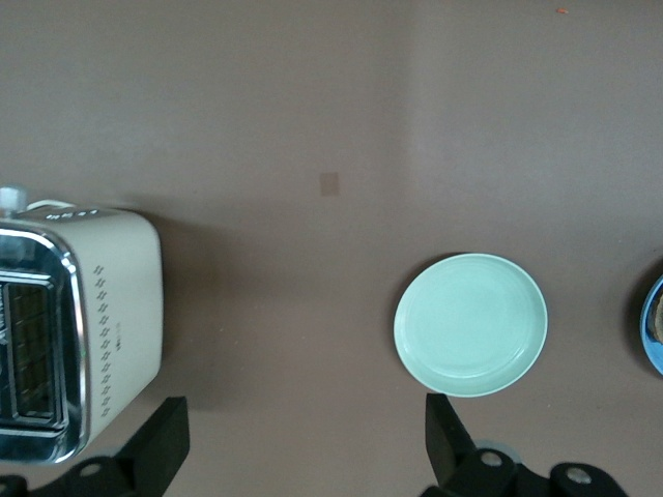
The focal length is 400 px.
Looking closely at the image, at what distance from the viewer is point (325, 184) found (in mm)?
519

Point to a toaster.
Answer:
(77, 322)

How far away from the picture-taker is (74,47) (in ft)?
1.64

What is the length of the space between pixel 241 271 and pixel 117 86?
284 millimetres

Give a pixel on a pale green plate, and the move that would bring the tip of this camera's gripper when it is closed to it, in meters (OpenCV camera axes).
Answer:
(472, 324), offset (0.196, 0.034, 0.374)

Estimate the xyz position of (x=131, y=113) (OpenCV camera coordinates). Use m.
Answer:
(-0.262, -0.179, 0.512)

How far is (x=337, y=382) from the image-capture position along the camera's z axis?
57.0 centimetres

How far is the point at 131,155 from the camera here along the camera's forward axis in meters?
0.52

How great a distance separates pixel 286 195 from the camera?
0.52 m

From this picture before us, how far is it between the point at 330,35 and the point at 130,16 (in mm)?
249

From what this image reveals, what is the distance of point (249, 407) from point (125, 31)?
1.726 ft

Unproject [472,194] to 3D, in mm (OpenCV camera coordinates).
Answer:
(177, -75, 514)

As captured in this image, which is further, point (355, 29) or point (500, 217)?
point (500, 217)

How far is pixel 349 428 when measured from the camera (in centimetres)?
58.3

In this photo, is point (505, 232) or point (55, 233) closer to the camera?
point (55, 233)

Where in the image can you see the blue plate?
[653, 349]

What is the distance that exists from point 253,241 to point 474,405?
387 mm

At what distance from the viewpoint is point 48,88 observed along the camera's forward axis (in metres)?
0.51

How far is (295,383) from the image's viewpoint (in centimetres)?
57.3

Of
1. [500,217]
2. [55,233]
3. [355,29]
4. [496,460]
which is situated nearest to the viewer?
[496,460]
